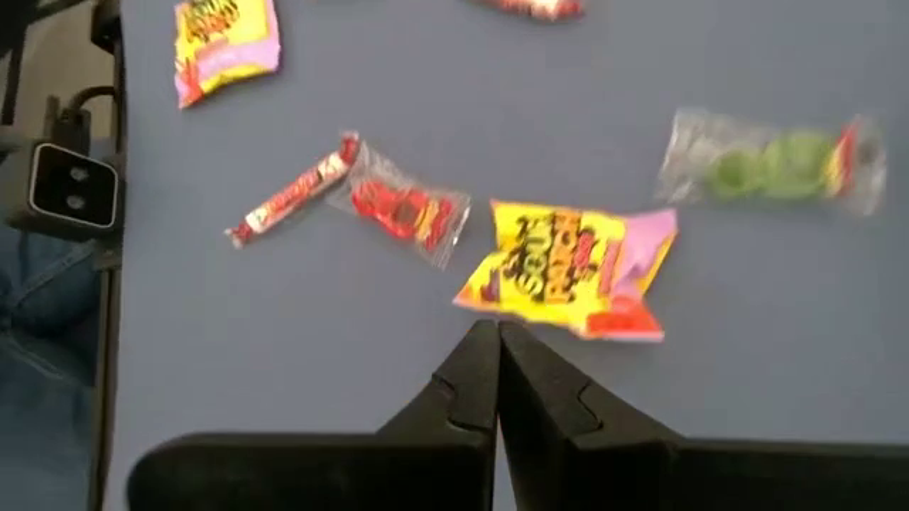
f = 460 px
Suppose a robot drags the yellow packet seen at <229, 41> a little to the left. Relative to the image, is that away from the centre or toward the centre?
Away from the centre
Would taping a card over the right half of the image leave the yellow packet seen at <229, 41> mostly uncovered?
Yes
